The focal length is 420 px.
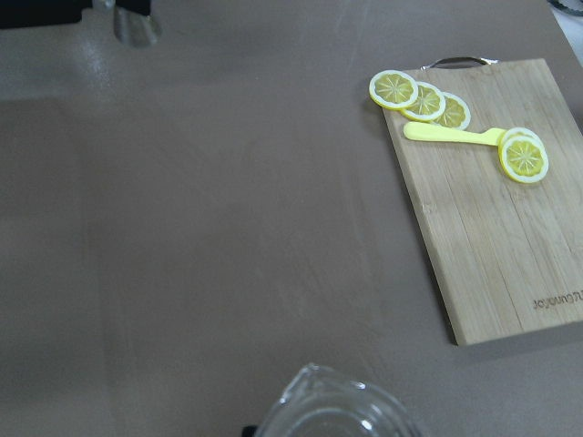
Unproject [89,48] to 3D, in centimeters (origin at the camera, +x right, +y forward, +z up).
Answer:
(-24.4, 50.5, 20.3)

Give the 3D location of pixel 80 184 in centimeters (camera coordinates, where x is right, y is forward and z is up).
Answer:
(-22.2, 44.1, 3.4)

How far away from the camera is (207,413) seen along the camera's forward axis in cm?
37.5

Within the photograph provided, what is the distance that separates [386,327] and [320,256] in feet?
0.319

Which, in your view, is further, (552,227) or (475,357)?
(552,227)

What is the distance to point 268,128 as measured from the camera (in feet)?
1.615

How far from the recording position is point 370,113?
517 mm

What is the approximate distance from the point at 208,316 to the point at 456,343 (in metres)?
0.249

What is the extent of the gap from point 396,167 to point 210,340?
0.282m

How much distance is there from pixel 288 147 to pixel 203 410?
28.6 cm

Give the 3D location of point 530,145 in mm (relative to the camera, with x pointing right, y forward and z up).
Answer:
(276, 488, 84)

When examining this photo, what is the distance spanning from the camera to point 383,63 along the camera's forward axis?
54.9 centimetres

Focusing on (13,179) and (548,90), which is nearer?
(13,179)

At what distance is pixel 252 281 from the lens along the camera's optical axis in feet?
1.390

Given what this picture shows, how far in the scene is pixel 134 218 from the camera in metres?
0.434

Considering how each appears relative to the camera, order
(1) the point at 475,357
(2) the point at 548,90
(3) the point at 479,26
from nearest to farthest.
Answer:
1. (1) the point at 475,357
2. (2) the point at 548,90
3. (3) the point at 479,26

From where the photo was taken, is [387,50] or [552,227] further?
[387,50]

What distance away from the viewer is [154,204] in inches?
17.41

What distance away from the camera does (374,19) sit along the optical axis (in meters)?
0.576

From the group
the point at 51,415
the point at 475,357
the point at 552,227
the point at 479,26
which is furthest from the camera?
the point at 479,26

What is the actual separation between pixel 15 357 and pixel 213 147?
276 millimetres

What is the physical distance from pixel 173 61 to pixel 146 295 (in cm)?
28.5

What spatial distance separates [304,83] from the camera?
0.523 meters
